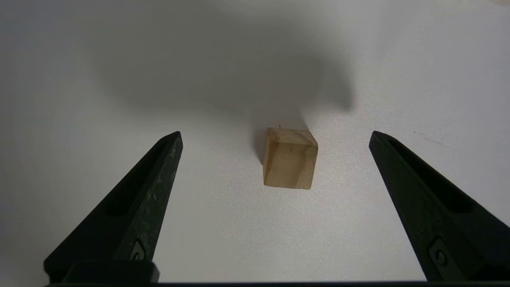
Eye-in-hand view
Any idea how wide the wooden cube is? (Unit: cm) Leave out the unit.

2.6

